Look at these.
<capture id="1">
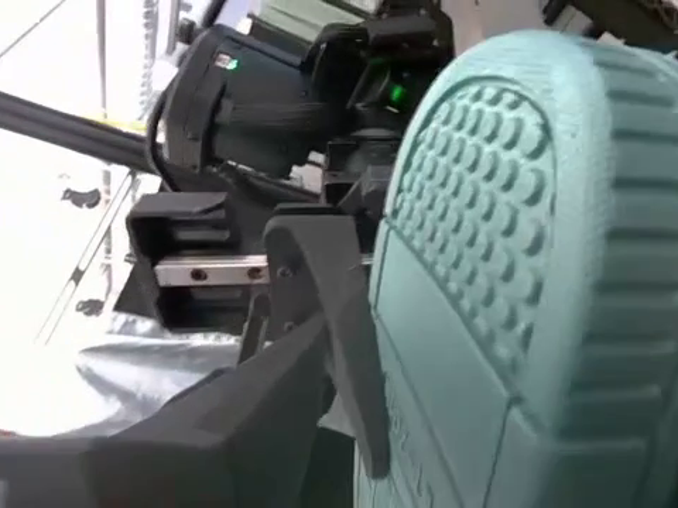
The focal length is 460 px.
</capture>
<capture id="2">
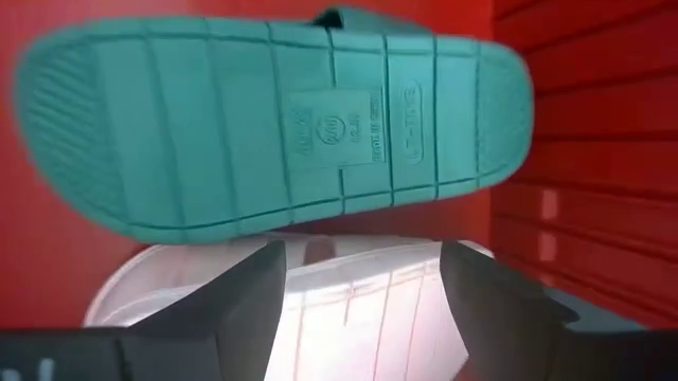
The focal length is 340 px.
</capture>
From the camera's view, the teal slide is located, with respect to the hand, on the left.
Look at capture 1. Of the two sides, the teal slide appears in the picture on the right.
